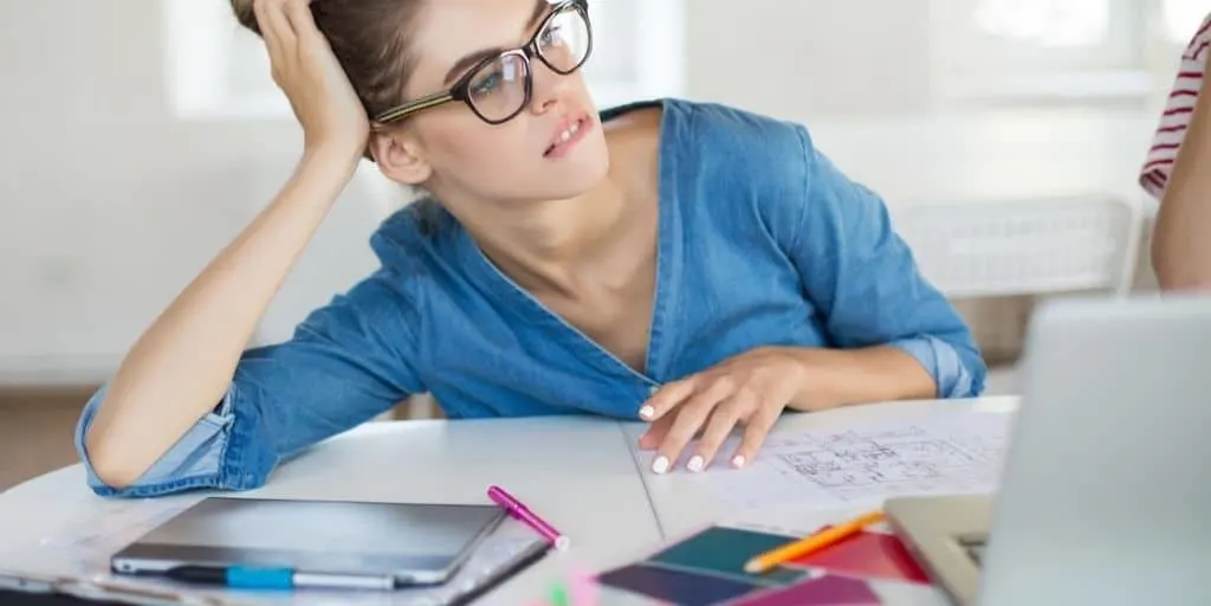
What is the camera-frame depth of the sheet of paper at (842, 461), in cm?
97.4
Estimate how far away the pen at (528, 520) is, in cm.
85.6
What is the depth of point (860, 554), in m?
0.746
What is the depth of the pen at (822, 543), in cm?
75.7
